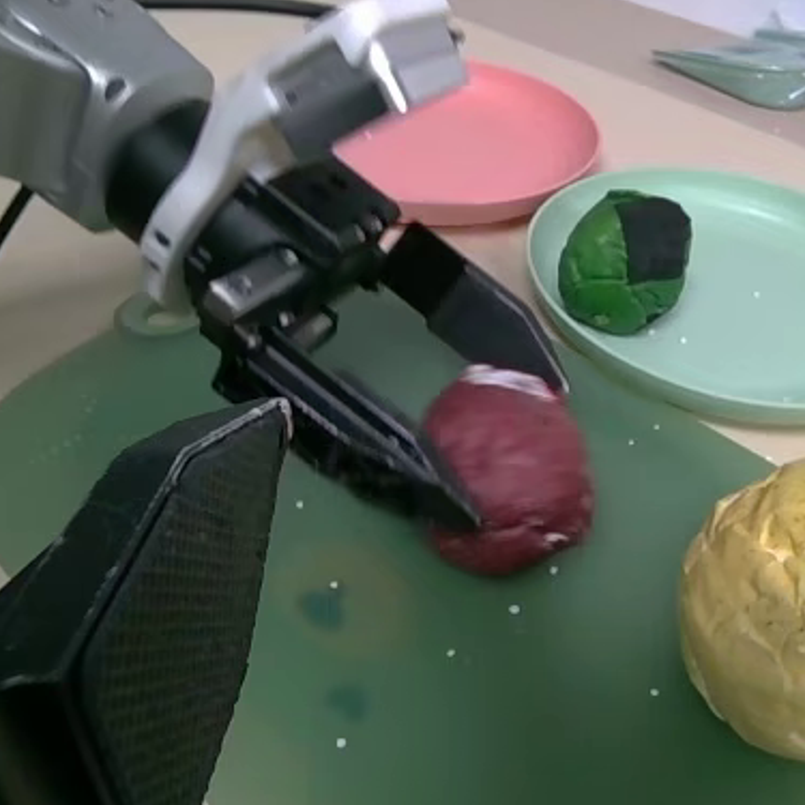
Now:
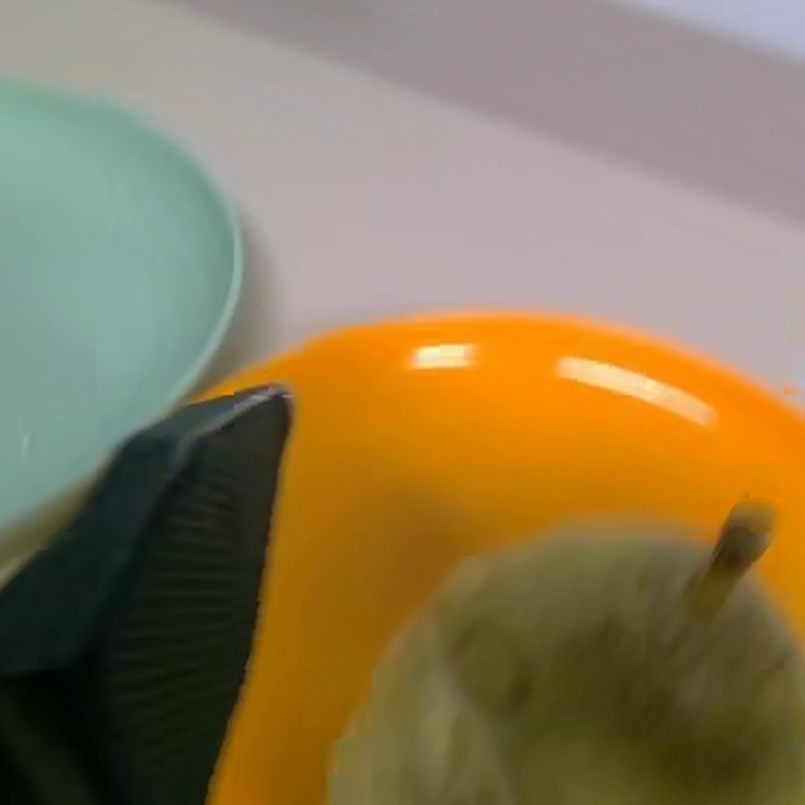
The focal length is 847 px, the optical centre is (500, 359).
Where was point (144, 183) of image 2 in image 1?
out of view
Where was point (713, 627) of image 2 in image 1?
out of view
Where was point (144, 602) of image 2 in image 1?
on the gripper
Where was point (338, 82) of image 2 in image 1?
out of view
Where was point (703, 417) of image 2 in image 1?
out of view
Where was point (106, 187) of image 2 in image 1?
out of view
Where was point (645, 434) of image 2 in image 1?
out of view
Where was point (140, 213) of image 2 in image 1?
out of view
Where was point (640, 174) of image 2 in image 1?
out of view
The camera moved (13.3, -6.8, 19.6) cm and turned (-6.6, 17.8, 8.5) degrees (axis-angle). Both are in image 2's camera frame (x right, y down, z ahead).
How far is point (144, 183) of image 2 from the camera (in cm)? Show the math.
Match in image 1: out of view, so can't triangulate
Depth by eye ≈ 25.2 cm
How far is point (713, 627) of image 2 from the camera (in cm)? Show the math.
Match in image 1: out of view, so can't triangulate
Depth by eye ≈ 12.7 cm
